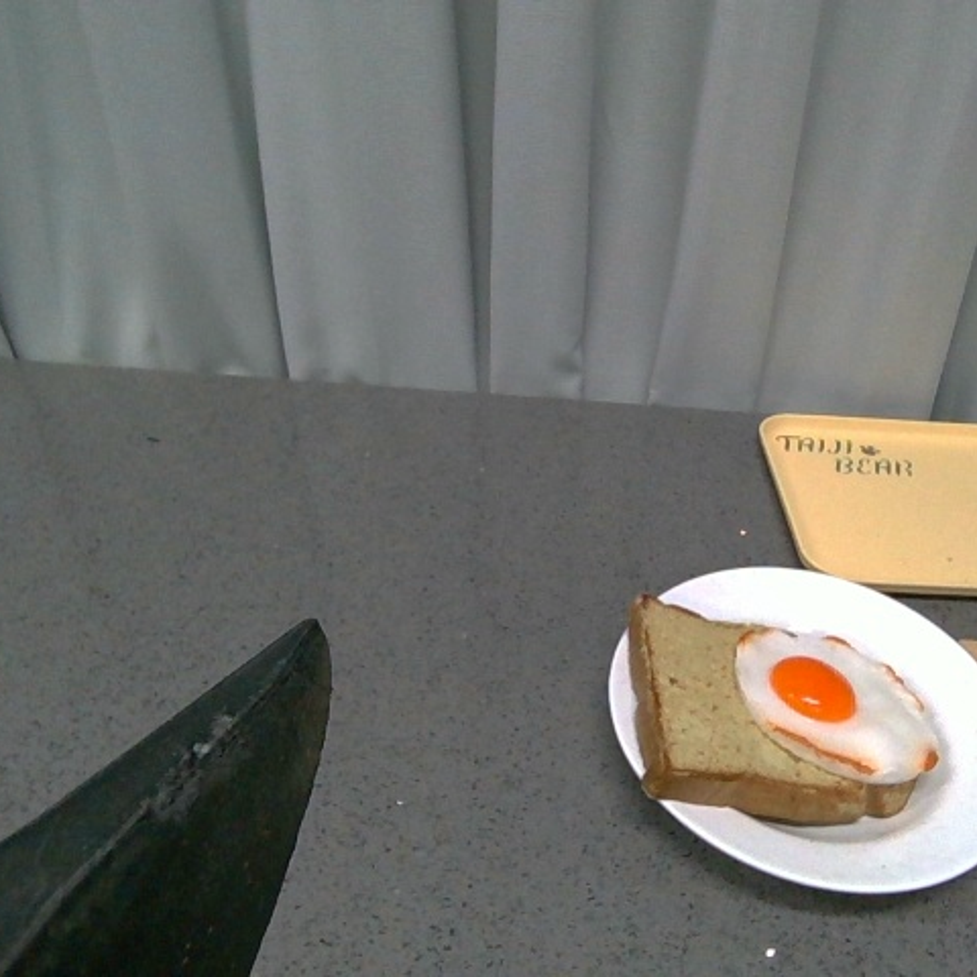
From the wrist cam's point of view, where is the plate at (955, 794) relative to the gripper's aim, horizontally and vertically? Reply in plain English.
The offset is 16.1 cm right and 24.1 cm down.
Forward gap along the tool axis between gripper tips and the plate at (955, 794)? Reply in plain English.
17.9 cm from the fingertips.
